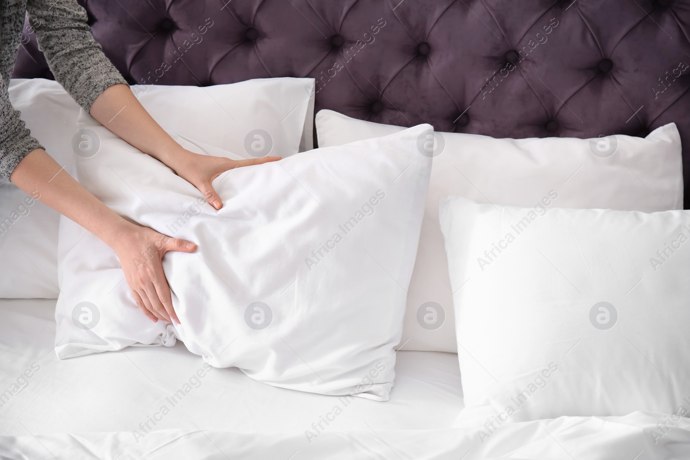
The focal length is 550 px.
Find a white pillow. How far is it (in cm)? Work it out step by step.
Position in the image: (259, 263)
Edges: (61, 268), (414, 257)
Size in the image = √((414 - 61)² + (268 - 257)²) = 353 px
True size ≈ 62.0 cm
Depth = focal length × true size / size in the image = 550 × 62.0 / 353 = 96.6 cm
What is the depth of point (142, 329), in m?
1.016
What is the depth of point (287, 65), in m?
1.230
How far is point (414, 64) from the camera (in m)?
1.186
